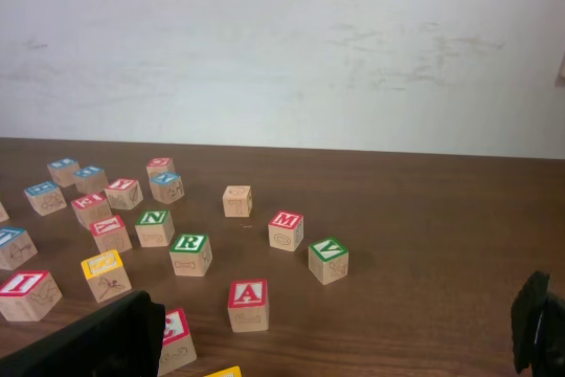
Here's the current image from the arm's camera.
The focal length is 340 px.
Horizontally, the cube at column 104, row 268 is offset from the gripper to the left.
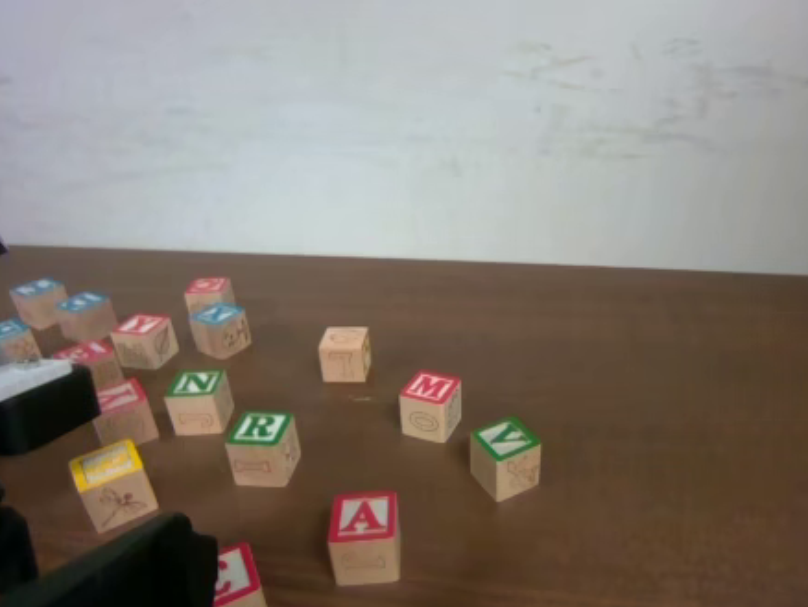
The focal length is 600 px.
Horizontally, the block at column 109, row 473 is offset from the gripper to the left.
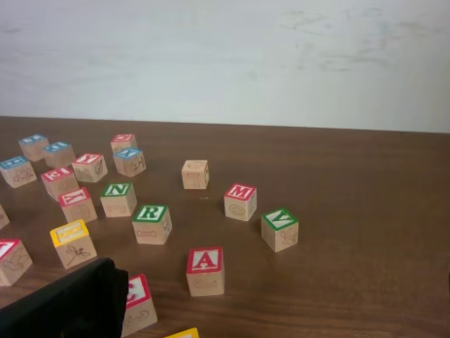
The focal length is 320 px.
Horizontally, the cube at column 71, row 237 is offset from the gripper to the left.
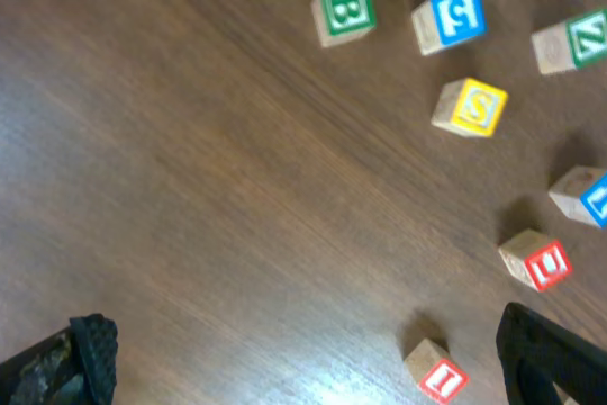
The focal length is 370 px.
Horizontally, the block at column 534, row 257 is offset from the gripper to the right.
